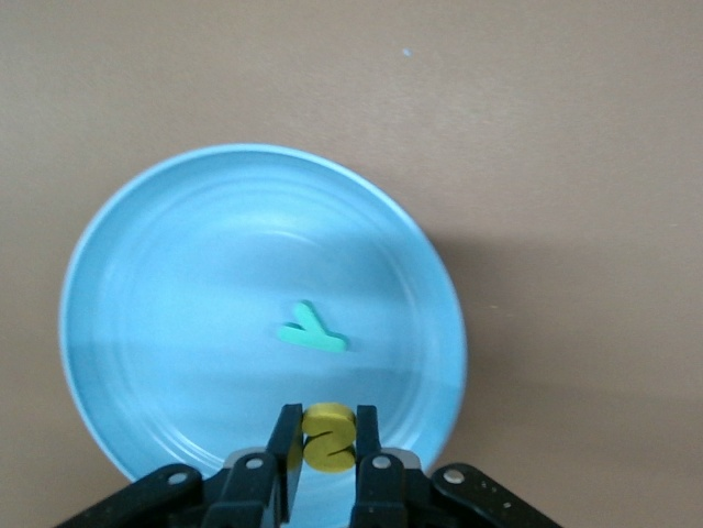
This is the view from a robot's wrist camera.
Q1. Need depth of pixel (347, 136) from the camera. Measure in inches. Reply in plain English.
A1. The depth is 8.1 inches.

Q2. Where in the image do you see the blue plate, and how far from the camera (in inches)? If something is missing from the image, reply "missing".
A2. (132, 275), 8.4 inches

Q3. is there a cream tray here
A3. No.

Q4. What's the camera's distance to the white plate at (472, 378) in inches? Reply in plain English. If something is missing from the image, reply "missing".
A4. missing

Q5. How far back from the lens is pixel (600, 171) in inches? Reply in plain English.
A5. Somewhere near 7.8 inches.

